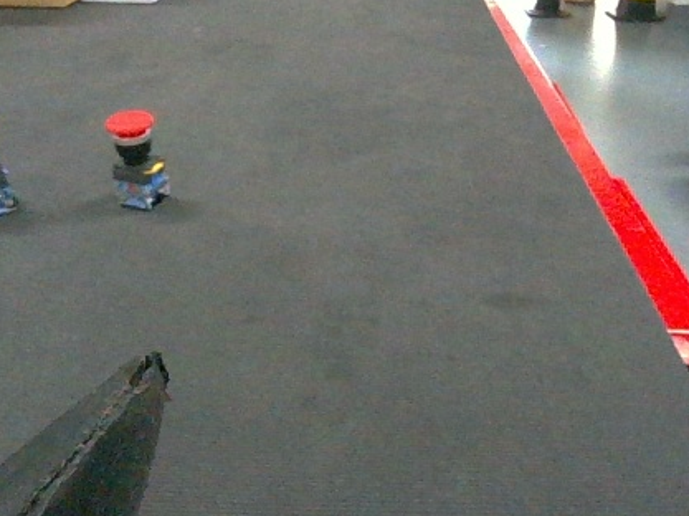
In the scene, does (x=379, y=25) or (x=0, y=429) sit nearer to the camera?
(x=0, y=429)

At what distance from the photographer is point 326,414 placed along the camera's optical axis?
0.39 metres

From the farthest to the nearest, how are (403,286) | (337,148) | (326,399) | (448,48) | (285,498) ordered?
1. (448,48)
2. (337,148)
3. (403,286)
4. (326,399)
5. (285,498)

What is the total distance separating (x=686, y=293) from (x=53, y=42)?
0.94m

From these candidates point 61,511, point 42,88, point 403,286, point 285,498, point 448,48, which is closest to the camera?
point 61,511

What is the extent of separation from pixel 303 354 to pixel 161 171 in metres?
0.24

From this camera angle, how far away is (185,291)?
1.577ft

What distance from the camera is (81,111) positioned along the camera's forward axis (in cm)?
77.9

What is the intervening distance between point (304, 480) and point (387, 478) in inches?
1.69

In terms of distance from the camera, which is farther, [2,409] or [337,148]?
[337,148]

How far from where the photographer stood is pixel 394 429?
14.82 inches

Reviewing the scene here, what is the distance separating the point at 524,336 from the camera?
1.436ft

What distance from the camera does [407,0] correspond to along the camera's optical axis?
3.989 ft

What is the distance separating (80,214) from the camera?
1.875 ft

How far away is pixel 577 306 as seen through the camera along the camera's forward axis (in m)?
0.46

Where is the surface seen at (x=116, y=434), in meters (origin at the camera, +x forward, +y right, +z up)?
(0.085, -0.028, -0.022)

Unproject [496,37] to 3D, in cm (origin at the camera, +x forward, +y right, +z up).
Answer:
(102.1, 24.0, 34.9)

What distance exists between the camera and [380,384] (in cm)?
40.5

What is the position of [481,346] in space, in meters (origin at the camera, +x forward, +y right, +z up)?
(0.430, 0.089, -0.057)

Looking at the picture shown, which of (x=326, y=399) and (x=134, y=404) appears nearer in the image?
(x=134, y=404)

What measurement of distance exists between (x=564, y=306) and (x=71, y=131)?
55.2 centimetres

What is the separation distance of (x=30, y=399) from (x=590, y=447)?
0.32 meters

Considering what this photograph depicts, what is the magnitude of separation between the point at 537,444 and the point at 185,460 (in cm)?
19.1
